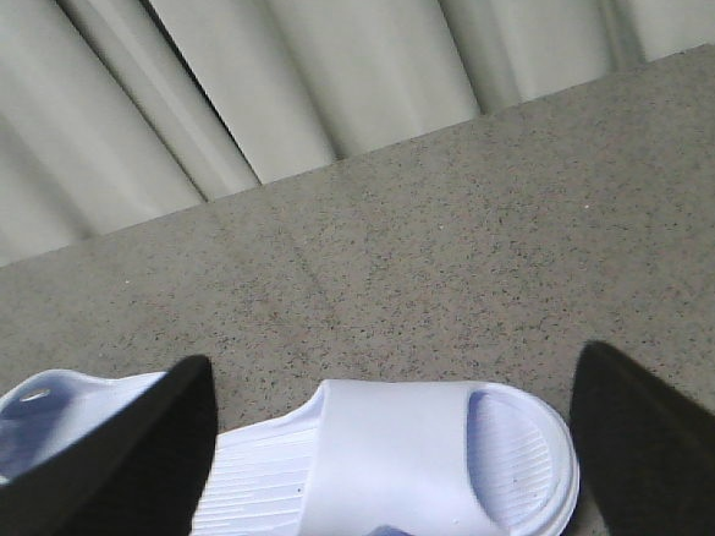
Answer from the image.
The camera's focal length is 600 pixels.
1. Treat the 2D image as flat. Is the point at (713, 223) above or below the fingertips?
Above
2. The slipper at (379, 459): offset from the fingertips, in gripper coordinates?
Left by 0.6 cm; down by 13.4 cm; forward by 13.3 cm
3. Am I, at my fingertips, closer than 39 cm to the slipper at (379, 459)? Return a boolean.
True
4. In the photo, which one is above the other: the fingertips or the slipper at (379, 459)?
The fingertips
